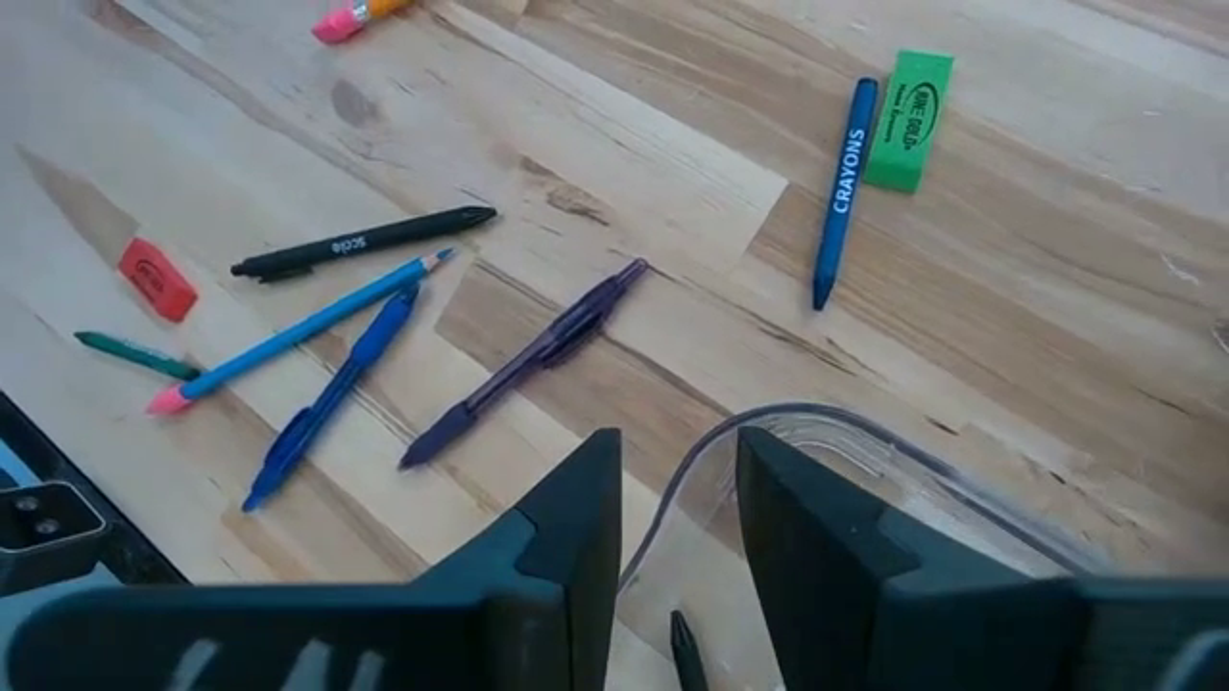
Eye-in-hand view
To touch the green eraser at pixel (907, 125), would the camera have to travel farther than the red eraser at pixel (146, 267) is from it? no
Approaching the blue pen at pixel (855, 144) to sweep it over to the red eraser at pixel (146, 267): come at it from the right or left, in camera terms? right
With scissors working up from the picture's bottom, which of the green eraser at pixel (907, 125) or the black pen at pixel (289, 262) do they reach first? the black pen
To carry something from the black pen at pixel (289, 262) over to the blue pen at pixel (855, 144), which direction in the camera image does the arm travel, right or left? right
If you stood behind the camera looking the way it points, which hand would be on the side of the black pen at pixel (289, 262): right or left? left
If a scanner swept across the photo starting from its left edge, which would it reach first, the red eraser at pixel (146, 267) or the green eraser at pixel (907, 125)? the red eraser
